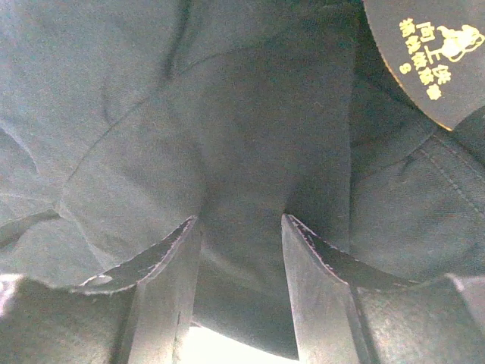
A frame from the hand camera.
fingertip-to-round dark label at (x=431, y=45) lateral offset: 5.8cm right
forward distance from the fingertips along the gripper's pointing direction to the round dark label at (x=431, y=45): 0.7cm
